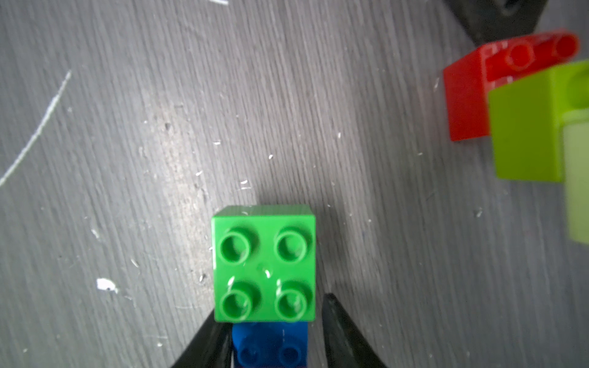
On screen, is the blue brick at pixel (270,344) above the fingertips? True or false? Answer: False
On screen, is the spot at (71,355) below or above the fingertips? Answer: Below
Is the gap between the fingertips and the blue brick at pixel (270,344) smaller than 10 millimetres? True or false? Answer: False
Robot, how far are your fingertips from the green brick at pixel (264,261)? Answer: Approx. 42 millimetres
